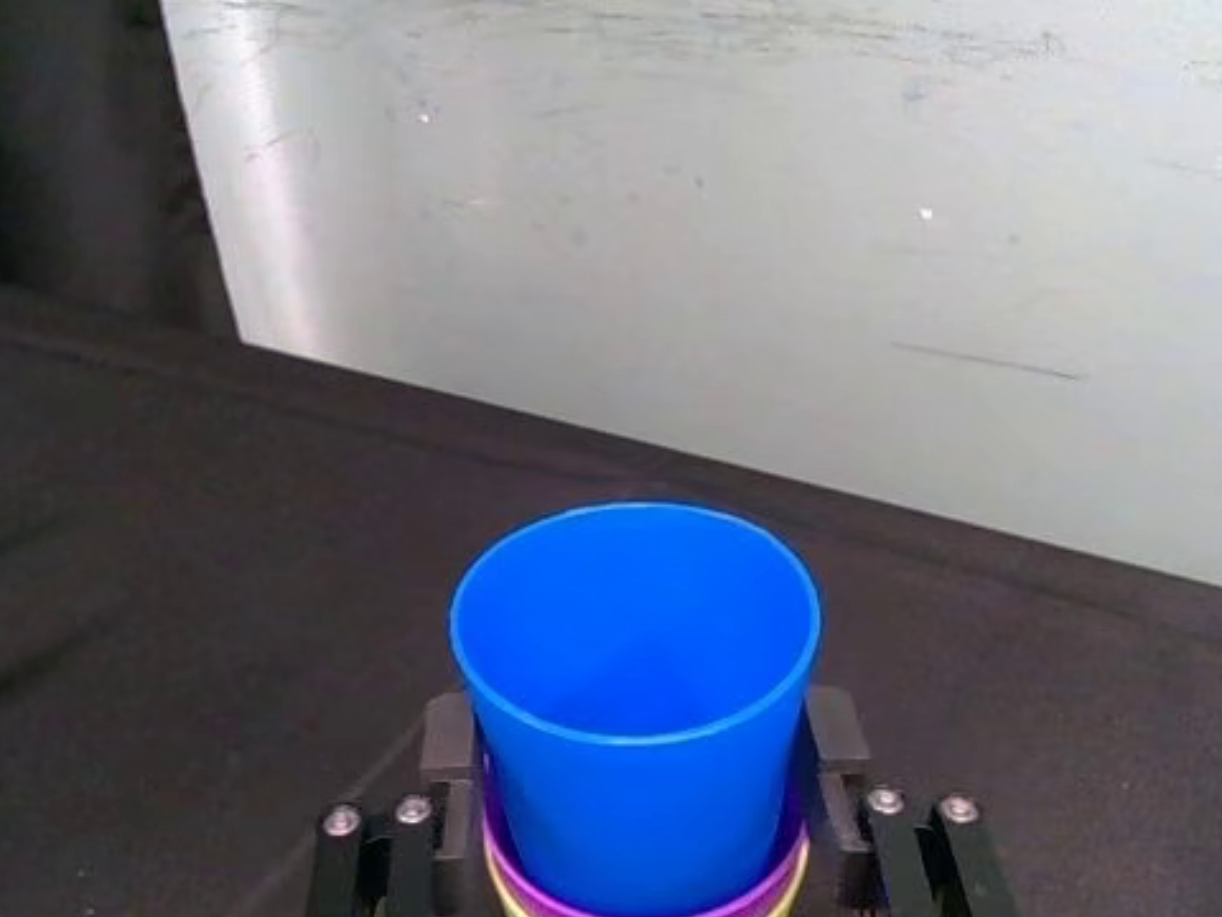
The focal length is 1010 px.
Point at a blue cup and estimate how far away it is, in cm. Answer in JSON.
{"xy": [635, 638], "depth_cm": 20.6}
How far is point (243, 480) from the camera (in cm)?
47.8
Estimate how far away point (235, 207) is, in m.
0.97
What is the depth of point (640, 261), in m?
0.75
